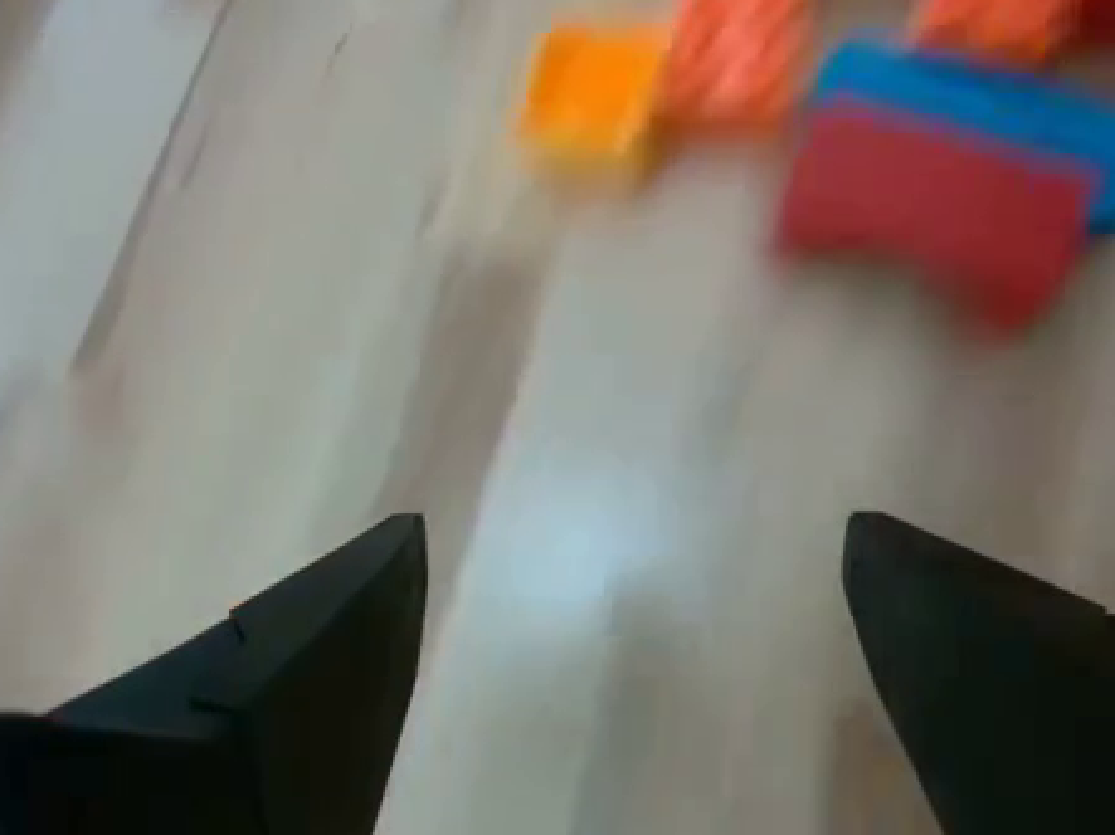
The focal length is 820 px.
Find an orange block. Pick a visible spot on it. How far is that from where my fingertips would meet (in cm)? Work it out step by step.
Where the fingertips would meet: pixel (634, 554), depth: about 11.0 cm
Orange block: pixel (1000, 1), depth: about 18.6 cm
Ahead = object depth - fingertip depth = 18.6 - 11.0 = 7.6 cm
Right of the fingertips: about 9.2 cm
Down from the fingertips: about -11.4 cm
Distance = sqrt(ahead^2 + right^2 + down^2) = sqrt(7.6^2 + 9.2^2 + (-11.4)^2) = 16.5 cm
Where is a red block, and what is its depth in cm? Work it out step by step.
Location: (957, 204)
Edge pixels: (792, 169), (1075, 260)
Span in the image = sqrt((1075 - 792)^2 + (260 - 169)^2) = 297 px
Real span: about 5.9 cm
Depth = focal length * real span / span in the image = 820 * 5.9 / 297 = 16.3 cm
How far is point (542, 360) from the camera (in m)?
0.208
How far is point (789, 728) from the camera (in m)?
0.179
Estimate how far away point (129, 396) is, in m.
0.228
